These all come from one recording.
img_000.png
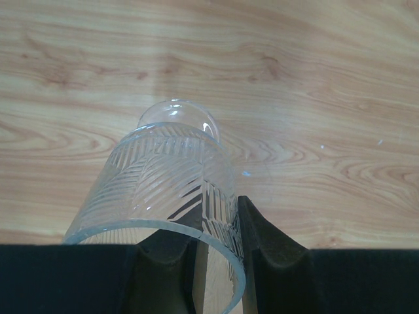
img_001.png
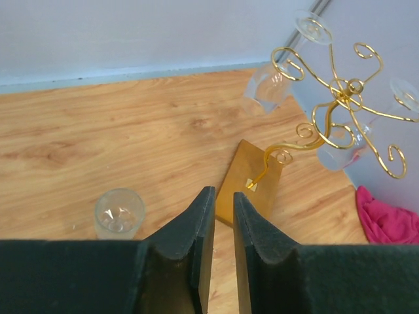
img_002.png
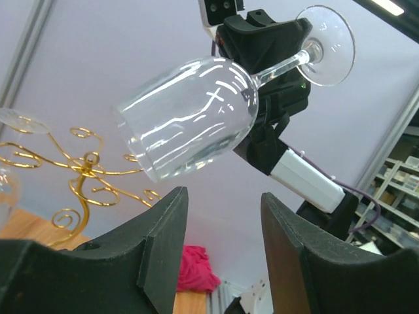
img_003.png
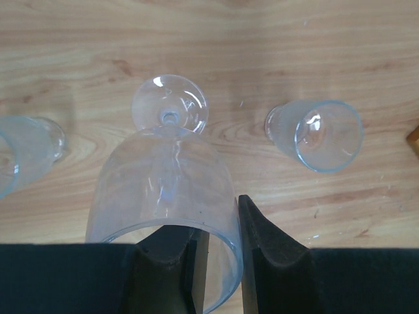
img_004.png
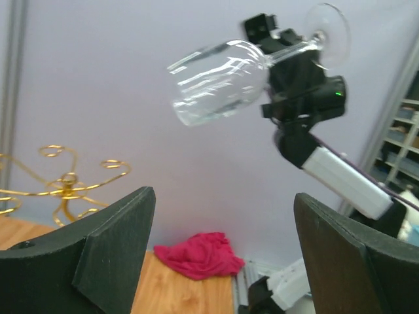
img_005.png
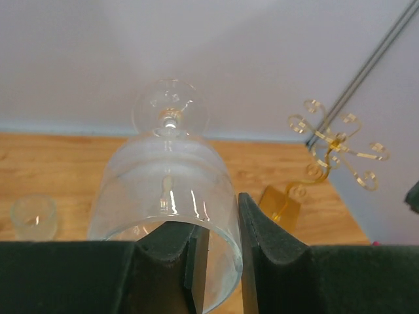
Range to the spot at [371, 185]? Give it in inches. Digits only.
37.5
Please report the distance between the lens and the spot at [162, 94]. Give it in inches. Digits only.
9.8
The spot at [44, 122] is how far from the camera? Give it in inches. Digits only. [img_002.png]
31.7
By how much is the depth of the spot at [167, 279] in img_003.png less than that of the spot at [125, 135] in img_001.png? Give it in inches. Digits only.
21.5
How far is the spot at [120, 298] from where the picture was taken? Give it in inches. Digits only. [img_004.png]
4.1
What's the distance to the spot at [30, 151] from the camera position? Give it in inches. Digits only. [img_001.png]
20.2
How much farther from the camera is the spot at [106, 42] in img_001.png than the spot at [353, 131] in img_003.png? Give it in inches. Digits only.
13.0
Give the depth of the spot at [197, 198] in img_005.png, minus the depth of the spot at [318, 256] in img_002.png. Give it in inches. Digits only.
1.9
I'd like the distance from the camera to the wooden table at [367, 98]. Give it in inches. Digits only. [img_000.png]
10.5
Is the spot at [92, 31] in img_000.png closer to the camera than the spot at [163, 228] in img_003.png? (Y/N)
N
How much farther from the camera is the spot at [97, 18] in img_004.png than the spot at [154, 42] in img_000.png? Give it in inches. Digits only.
19.8
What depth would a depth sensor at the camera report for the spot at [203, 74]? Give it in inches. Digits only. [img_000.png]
9.7
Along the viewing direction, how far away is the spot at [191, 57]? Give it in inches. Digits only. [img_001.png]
29.7
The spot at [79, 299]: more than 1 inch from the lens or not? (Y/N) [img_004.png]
Y
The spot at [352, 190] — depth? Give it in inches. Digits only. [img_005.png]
40.5
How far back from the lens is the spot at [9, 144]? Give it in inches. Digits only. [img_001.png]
19.9
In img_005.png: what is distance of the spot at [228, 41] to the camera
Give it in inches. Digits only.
30.1
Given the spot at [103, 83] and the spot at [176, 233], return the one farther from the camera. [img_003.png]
spot at [103, 83]
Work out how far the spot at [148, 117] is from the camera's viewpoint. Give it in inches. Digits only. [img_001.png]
25.1
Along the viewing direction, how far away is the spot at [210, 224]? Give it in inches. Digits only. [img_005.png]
3.9
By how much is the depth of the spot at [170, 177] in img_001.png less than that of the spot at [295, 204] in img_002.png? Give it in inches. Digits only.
10.7
